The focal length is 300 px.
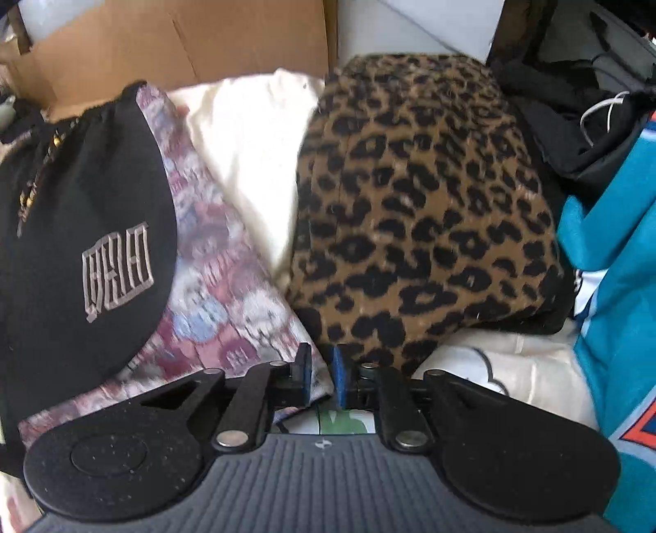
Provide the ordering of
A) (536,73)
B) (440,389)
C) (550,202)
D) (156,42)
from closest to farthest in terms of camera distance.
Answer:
(440,389), (550,202), (536,73), (156,42)

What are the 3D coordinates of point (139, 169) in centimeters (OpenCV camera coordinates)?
(-20.8, -12.2, 28.7)

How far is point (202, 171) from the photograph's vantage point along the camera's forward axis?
282 millimetres

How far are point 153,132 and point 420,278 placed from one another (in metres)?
0.339

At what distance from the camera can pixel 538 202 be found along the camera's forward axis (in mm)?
194

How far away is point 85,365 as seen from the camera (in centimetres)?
19.8

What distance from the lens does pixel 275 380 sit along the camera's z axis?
91mm

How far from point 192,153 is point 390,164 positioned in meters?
0.221

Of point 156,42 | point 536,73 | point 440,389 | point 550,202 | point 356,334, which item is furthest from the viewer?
point 156,42

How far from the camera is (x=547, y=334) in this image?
0.191 metres

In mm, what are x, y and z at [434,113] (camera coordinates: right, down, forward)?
(87, -128, 205)

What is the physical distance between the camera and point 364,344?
18.5 cm

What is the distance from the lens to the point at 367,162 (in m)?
0.192

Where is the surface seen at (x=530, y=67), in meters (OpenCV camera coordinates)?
(0.280, -0.282, 0.268)

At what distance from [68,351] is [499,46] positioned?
0.606 metres

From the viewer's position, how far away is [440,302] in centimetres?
17.6

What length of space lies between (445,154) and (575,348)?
205 mm

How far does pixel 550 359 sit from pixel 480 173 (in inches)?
6.29

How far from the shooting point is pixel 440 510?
0.036 meters

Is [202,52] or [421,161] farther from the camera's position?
[202,52]

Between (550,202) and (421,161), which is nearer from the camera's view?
(421,161)

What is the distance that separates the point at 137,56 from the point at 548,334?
0.683m

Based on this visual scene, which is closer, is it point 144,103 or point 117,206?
point 117,206
